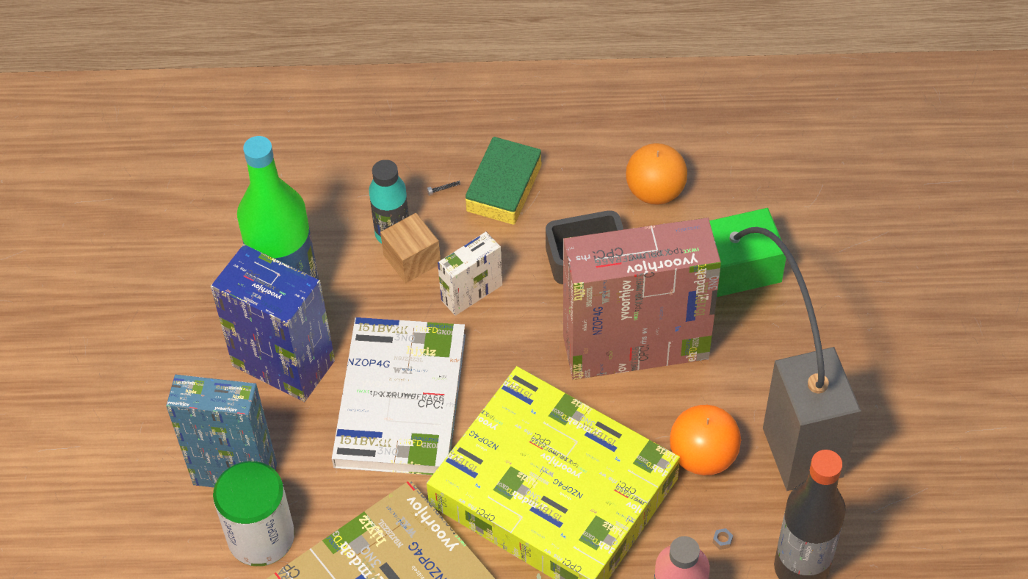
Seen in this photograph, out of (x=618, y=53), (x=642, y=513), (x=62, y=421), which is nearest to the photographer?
(x=642, y=513)

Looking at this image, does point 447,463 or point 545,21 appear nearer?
point 447,463

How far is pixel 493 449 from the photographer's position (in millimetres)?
2070

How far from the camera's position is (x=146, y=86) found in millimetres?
2439

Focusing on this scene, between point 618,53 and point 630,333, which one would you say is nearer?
point 630,333

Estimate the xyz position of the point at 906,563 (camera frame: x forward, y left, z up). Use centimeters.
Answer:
(204.2, -42.5, -29.6)

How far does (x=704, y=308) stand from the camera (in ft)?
6.884

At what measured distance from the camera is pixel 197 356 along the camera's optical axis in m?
2.207

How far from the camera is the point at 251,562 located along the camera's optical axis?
6.706 ft

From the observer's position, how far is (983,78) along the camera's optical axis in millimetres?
2418

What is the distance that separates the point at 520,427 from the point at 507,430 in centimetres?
1.6

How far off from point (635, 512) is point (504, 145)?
538 millimetres

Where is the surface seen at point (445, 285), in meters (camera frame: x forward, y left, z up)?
(2.200, 0.080, 0.005)

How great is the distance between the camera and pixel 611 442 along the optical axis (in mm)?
2072

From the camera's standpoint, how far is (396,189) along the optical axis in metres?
2.212

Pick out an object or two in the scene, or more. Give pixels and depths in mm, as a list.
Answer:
- bottle [812, 522]: 1903 mm
- can [254, 513]: 1968 mm

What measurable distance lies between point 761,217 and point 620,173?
8.23 inches

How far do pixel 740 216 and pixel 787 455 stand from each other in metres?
0.319
